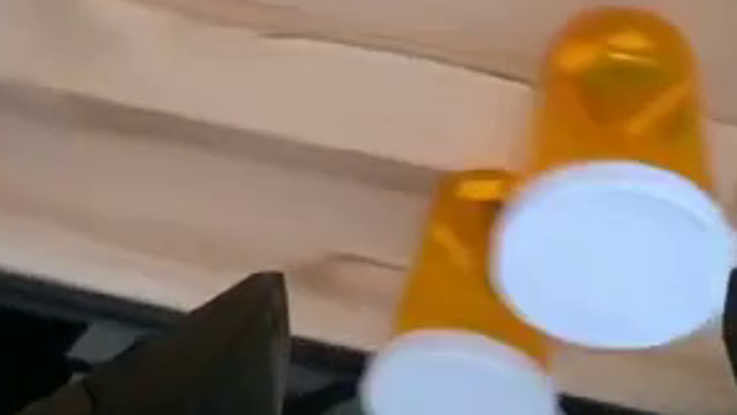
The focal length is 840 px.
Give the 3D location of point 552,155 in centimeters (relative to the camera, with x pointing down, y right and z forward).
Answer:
(-1.0, 3.6, 16.0)

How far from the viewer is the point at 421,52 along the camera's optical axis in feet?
0.685

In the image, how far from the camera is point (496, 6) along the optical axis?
0.635 ft

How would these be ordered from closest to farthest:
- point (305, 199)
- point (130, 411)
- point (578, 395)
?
point (130, 411)
point (305, 199)
point (578, 395)

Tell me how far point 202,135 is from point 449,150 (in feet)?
0.241

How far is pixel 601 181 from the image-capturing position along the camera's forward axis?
146 mm

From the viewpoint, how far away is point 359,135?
0.764ft

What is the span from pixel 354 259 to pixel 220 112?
6.5 cm

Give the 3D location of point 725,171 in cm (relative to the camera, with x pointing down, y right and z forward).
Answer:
(-0.9, 9.3, 21.0)

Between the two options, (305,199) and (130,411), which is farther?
(305,199)

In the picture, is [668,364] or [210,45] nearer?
[210,45]

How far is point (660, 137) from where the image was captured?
0.159 metres

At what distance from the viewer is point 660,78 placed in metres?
0.176

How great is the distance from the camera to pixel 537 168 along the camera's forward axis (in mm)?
162

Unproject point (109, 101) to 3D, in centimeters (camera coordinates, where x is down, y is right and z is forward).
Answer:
(-3.1, -7.5, 24.9)

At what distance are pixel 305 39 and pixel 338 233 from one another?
71 mm

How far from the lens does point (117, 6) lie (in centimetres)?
22.3

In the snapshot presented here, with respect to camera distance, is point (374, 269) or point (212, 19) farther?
point (374, 269)

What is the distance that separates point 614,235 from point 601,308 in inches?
0.66

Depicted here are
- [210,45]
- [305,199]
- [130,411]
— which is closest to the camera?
[130,411]

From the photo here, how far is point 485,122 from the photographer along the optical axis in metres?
0.219

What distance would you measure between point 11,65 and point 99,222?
2.49 inches

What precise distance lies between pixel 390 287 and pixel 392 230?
0.027 metres
